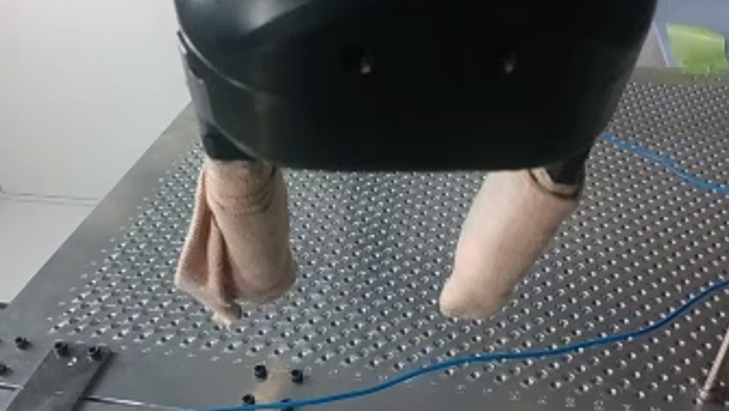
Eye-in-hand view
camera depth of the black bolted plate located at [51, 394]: 50 cm
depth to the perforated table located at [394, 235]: 67 cm
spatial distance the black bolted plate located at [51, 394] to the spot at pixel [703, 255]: 59 cm
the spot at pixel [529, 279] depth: 61 cm
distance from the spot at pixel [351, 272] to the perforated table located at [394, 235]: 7 cm
